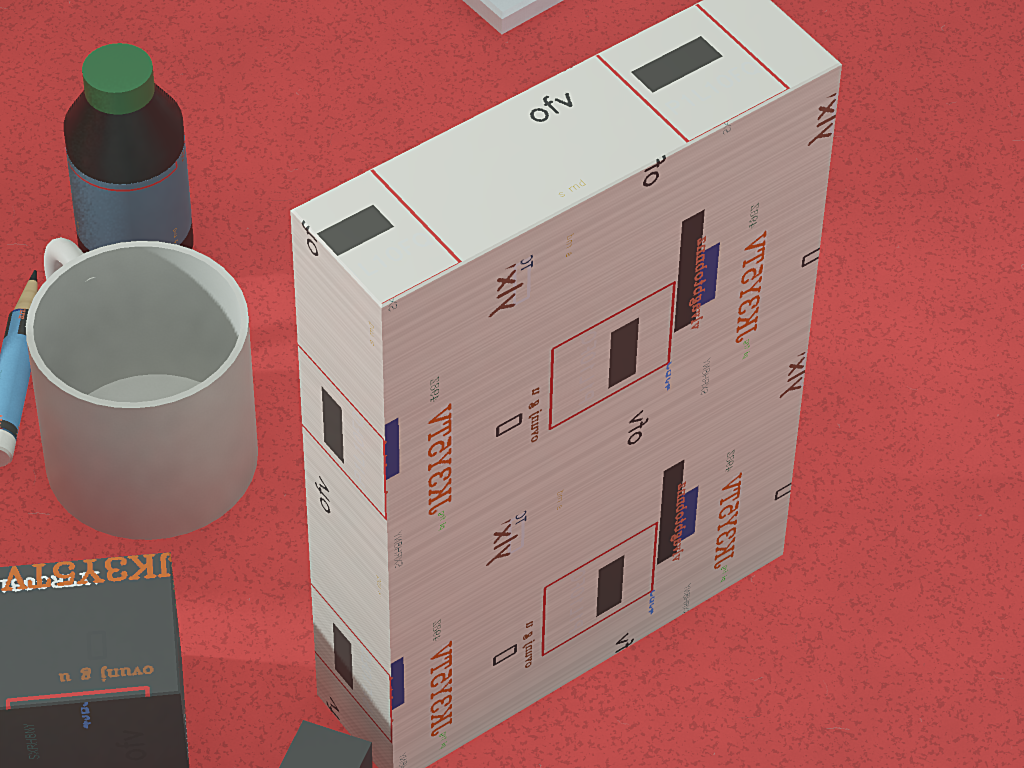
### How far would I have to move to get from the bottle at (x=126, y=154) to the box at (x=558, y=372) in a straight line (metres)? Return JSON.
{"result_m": 0.31}

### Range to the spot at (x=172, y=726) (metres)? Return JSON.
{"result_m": 1.31}

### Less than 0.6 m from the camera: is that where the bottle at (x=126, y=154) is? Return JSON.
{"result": false}

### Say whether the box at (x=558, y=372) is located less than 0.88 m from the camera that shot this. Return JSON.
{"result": false}

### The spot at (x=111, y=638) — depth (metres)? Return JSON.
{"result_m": 1.30}

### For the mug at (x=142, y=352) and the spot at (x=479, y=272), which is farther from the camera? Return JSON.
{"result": "mug at (x=142, y=352)"}

